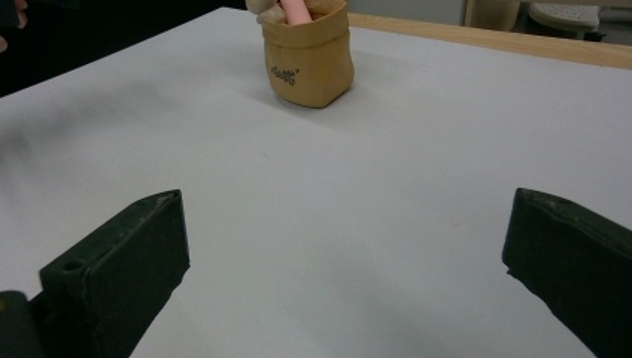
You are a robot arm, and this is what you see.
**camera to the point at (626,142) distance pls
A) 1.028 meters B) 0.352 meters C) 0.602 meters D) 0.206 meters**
D)

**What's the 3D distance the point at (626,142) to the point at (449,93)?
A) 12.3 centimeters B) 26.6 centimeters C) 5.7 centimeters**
A)

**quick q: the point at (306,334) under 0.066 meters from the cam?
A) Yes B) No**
B)

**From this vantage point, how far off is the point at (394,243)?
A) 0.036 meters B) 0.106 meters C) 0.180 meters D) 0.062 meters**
C)

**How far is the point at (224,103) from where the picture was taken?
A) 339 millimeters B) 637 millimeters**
A)

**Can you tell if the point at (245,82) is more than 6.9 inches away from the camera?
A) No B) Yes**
B)

